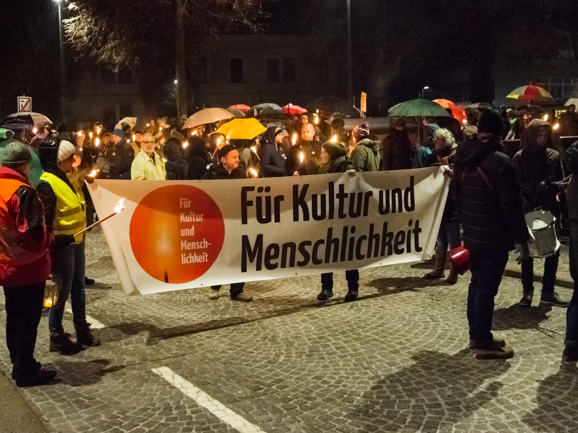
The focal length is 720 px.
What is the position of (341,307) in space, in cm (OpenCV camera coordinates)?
(54, 94, 747)

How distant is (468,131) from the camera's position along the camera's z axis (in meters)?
6.95

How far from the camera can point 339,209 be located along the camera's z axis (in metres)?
7.37

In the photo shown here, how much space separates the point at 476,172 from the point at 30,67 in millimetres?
43857

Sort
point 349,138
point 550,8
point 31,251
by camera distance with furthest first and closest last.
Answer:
point 550,8 > point 349,138 > point 31,251

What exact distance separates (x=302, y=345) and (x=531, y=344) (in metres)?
1.93

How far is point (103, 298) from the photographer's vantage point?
27.0ft

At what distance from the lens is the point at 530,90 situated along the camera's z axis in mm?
19784

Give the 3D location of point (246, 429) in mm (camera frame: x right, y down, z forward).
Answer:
(-259, 1312, 4435)

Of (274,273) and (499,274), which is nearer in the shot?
(499,274)

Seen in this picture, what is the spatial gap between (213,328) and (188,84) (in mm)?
50550

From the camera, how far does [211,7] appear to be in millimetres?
31148

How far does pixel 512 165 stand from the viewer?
5493 mm

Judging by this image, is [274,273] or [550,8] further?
[550,8]

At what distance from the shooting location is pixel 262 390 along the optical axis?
5.12m

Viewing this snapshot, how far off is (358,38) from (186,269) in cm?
3981

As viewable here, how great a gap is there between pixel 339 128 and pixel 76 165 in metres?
5.61

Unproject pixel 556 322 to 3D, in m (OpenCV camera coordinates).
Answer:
(2.51, 0.99, 6.76)

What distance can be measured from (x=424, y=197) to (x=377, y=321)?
1665mm

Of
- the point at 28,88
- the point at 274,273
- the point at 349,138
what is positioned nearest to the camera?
the point at 274,273

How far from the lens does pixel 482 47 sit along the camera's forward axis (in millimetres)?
36872

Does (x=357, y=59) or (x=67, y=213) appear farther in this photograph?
(x=357, y=59)

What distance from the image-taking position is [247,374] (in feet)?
17.9
